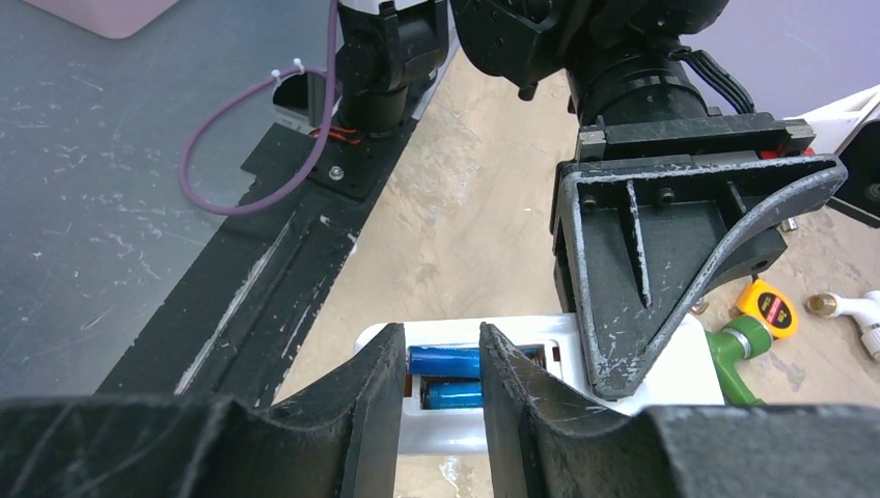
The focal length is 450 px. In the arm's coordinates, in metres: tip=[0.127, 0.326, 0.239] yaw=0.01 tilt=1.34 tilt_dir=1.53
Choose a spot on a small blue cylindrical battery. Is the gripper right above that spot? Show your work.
Small blue cylindrical battery: pixel (457, 394)
Spot straight below the gripper: (432, 349)
Error right in the picture ≈ 0.010 m
Error up in the picture ≈ -0.015 m
Picture right, in the arm's axes = (cos(yaw), sin(yaw)) = (cos(0.01), sin(0.01)) = (1.000, 0.010)
Picture up, in the arm's axes = (-sin(yaw), cos(yaw)) = (-0.010, 1.000)
Move = error right × picture right + error up × picture up = 0.010 × (1.000, 0.010) + (-0.015) × (-0.010, 1.000) = (0.010, -0.015) m
Target = tip + move = (0.127, 0.326) + (0.010, -0.015) = (0.137, 0.311) m
Distance to move = √(0.010² + (-0.015)²) = 0.018 m
Lined up (within 0.02 m)? 0.018 < 0.02, so yes
